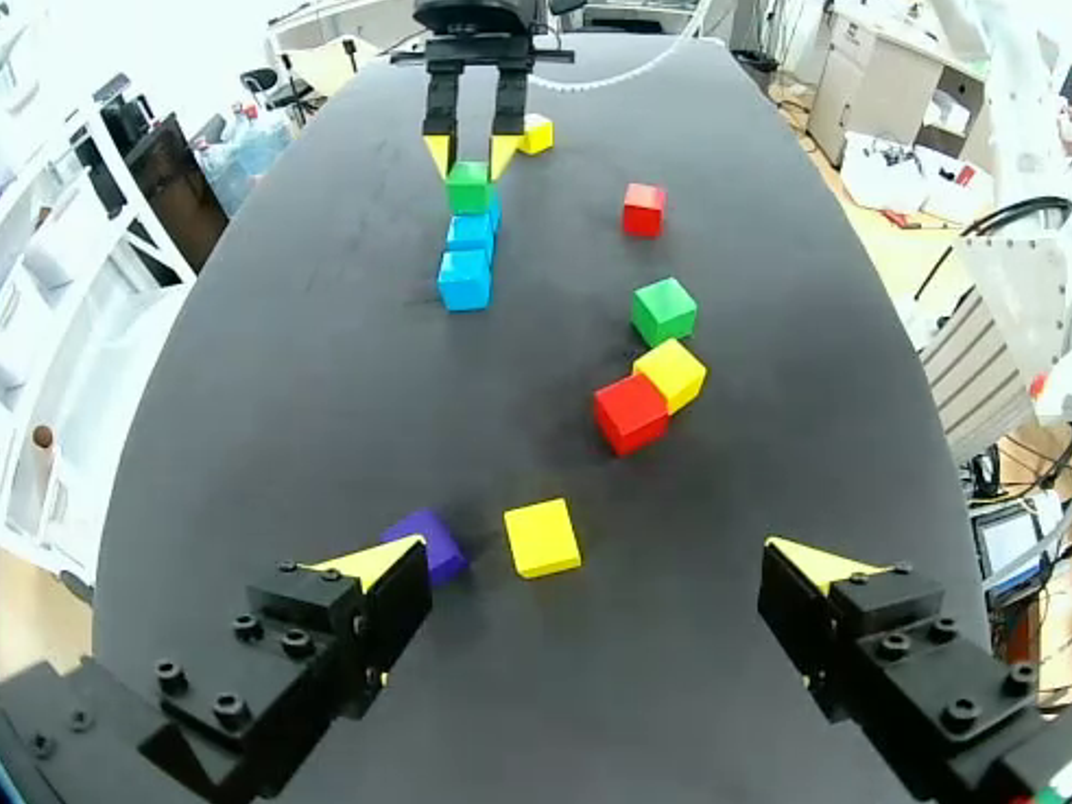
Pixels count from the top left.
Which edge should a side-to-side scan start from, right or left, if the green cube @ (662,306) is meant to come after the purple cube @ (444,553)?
Left

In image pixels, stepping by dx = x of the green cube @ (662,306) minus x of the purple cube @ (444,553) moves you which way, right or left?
Right

